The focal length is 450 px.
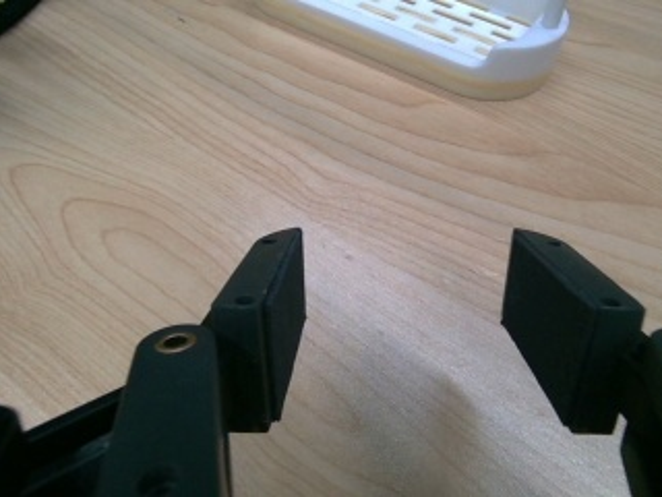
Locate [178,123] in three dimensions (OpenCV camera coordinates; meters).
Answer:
(-0.061, -0.051, 0.187)

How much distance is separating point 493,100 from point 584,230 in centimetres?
7.5

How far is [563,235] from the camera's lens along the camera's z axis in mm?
149

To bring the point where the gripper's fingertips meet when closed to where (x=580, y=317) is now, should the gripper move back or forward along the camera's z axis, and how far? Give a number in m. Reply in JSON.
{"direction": "back", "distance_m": 0.041}

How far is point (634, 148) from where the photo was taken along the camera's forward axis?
0.570 ft

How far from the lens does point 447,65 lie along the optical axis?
0.188 metres

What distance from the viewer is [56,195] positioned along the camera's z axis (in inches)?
6.53

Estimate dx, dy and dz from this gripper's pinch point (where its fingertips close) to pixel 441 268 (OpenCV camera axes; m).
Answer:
(0.017, 0.000, 0.032)

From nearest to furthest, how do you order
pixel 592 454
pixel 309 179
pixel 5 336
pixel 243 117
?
1. pixel 592 454
2. pixel 5 336
3. pixel 309 179
4. pixel 243 117

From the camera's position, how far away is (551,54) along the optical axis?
18.2cm

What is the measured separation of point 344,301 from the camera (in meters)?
0.138

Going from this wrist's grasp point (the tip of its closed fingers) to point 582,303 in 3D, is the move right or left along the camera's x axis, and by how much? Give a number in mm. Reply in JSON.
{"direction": "right", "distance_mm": 22}

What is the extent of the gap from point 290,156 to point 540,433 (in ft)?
0.412

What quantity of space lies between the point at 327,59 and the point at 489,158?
0.092 m

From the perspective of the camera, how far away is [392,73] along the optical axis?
205 mm

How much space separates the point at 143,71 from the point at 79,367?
13.8cm

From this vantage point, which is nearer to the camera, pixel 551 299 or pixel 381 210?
pixel 551 299

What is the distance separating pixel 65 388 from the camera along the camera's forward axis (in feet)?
0.413

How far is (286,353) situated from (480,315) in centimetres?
7.2

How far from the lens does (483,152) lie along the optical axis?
0.570 feet

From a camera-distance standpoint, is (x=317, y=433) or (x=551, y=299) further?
(x=317, y=433)

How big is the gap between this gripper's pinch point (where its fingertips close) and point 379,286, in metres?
0.030

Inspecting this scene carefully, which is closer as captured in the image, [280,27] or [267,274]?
[267,274]

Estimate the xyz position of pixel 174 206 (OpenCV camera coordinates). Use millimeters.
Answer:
(-54, -15, 162)

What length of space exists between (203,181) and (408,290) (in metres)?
0.085

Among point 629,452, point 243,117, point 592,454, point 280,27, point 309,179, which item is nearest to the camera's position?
point 629,452

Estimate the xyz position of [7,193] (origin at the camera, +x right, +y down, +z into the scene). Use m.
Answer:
(-0.113, -0.019, 0.167)
